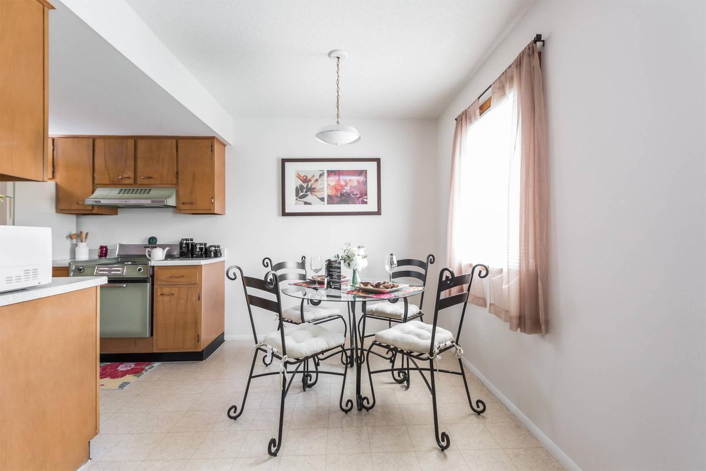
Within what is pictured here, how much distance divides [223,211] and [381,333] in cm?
264

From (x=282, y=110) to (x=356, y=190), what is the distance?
126 cm

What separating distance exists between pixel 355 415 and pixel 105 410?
1.80 metres

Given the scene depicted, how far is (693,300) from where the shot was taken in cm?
113

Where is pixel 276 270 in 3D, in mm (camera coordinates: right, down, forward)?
(-753, 343, 3258)

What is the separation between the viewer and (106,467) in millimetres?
1784

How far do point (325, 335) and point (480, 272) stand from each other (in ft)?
3.69

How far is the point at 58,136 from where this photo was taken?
3.60m

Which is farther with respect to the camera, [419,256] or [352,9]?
[419,256]

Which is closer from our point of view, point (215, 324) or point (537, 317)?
point (537, 317)

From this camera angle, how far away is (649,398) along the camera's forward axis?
1287mm

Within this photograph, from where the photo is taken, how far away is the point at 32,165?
5.11 ft

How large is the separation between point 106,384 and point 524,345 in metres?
3.31

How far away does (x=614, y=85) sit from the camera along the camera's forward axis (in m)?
1.45

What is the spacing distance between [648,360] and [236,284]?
376cm

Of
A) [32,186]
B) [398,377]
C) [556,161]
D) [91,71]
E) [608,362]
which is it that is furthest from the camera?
[32,186]

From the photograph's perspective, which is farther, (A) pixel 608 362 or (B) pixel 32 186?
(B) pixel 32 186

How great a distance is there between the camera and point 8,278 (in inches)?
51.4

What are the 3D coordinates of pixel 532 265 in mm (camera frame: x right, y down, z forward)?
(1032, 171, 1907)

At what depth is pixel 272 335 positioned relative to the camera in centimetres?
219

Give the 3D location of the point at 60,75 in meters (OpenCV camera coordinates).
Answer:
(-2.03, -1.11, 2.30)

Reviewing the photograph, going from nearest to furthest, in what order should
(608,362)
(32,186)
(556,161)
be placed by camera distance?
(608,362) < (556,161) < (32,186)

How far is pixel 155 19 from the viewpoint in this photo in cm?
219
